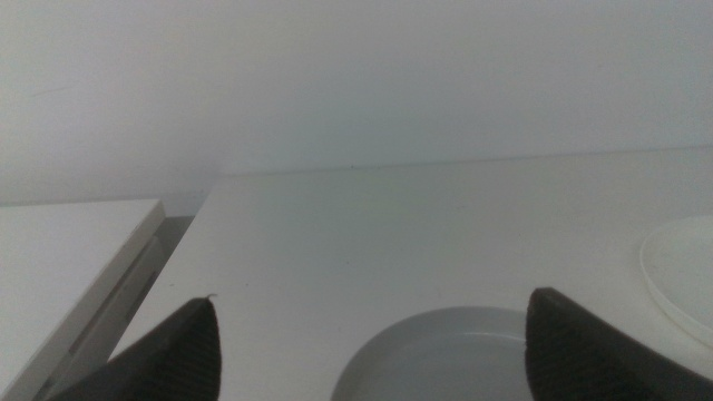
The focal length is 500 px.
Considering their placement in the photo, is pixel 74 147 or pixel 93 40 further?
pixel 74 147

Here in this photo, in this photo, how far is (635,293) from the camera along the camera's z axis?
389 mm

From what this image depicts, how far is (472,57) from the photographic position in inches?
22.44

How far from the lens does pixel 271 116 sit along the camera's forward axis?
1.996ft

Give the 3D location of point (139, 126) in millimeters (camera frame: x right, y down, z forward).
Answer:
(-265, -91, 620)

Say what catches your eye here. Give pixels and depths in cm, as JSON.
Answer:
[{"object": "white bowl", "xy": [681, 273], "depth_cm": 40.6}]

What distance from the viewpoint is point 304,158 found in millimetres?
633

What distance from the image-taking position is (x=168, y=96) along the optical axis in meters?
0.601

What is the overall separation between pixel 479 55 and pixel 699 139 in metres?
0.295

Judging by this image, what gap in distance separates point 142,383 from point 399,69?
1.751 feet

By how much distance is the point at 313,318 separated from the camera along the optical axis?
15.46 inches

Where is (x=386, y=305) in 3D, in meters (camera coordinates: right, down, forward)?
(0.024, 0.083, 0.399)

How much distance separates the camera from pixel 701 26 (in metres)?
0.550

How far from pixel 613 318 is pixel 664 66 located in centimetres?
35.2

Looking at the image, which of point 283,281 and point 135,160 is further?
point 135,160

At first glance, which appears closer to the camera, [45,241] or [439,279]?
[439,279]

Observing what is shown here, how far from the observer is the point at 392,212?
534 mm

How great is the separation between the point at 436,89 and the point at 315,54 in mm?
144
